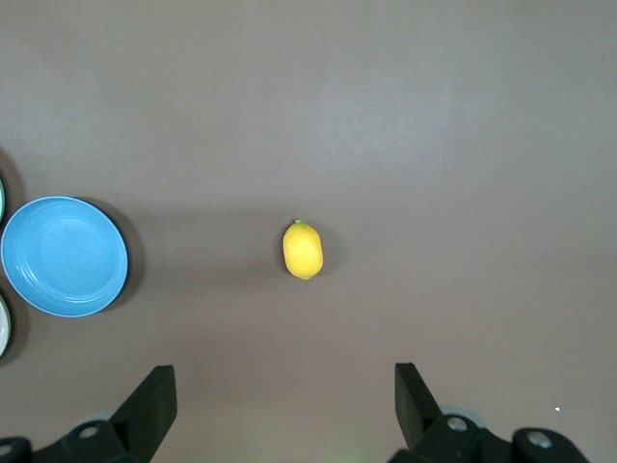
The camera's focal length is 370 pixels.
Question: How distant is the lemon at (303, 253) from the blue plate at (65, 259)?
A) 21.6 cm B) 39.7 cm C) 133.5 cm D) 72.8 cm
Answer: B

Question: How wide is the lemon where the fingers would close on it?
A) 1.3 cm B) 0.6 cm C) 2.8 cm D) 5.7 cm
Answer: D

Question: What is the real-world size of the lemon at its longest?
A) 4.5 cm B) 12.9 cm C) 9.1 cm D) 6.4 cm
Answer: C

